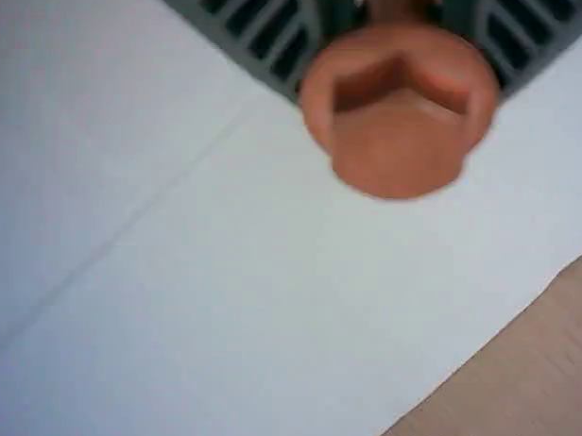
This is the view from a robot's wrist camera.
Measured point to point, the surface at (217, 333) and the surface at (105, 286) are 79 mm apart.
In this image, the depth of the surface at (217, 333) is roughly 279 mm.
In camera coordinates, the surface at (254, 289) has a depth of 284 mm.
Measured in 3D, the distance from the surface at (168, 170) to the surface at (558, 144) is 274 mm.
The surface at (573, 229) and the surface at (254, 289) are 225 mm apart.
